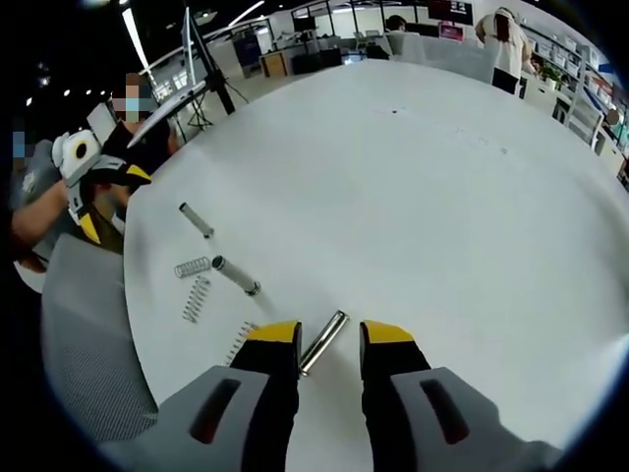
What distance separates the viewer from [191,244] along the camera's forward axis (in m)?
0.237

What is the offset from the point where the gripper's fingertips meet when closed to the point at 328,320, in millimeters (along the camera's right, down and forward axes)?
(0, 9, 30)

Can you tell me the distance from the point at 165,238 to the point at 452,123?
0.531 m

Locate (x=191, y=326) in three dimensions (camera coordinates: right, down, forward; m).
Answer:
(-0.139, 0.101, 0.168)

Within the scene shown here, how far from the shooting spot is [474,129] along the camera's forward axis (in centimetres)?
27.5

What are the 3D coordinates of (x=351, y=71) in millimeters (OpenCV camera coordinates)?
(101, -597, 610)

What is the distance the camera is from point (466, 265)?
15.4 centimetres

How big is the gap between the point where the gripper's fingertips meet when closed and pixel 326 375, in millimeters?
47

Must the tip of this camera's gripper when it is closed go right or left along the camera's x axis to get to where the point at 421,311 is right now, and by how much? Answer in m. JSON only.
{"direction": "right", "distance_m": 0.072}

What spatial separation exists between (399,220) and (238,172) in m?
0.256

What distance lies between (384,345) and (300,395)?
9.5 centimetres

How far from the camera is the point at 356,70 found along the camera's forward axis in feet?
2.013

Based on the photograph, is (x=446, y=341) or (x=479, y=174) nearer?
(x=446, y=341)

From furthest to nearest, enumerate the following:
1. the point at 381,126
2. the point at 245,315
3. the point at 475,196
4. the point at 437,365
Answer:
the point at 381,126 > the point at 475,196 > the point at 245,315 > the point at 437,365

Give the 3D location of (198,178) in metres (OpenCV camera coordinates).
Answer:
(-0.242, -0.100, 0.338)

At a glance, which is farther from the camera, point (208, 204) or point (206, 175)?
point (206, 175)

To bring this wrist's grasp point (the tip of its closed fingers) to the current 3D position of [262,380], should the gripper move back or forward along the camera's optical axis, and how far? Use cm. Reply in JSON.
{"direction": "back", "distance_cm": 7.2}

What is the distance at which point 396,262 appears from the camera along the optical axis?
0.172 metres

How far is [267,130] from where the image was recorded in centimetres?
38.5

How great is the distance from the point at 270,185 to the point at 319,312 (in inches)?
7.11

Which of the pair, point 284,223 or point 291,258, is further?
point 284,223

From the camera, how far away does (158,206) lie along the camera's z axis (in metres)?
0.326

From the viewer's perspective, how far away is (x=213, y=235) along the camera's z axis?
23.6 centimetres

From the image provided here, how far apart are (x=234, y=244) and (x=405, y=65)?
941mm

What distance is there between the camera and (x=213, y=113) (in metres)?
2.927

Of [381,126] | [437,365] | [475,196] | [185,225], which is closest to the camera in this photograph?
[437,365]

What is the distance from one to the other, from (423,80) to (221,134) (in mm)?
616
